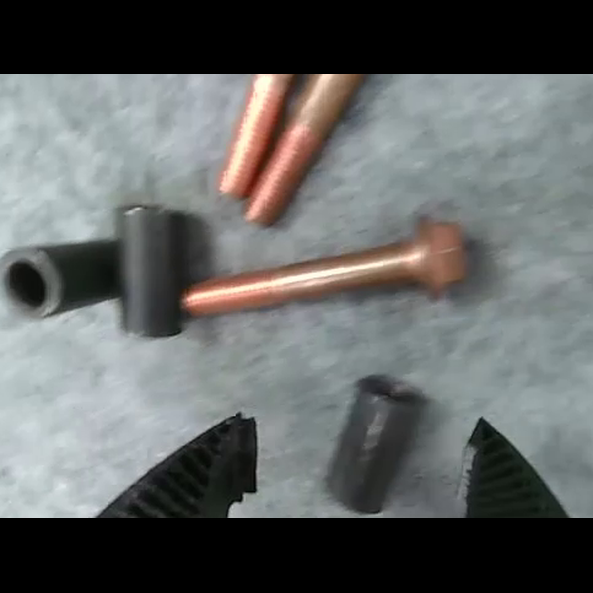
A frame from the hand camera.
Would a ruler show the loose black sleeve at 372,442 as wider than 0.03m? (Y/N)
N.
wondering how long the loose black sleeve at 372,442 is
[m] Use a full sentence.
Judging from the image, the loose black sleeve at 372,442 is about 0.036m long.
